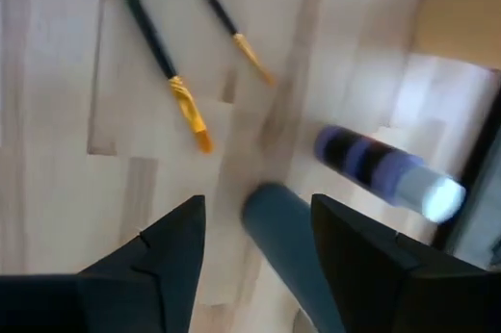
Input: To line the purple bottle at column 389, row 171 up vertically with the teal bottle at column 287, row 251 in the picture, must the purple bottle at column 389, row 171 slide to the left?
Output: Yes
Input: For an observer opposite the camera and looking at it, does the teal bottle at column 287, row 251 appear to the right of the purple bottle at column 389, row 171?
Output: Yes
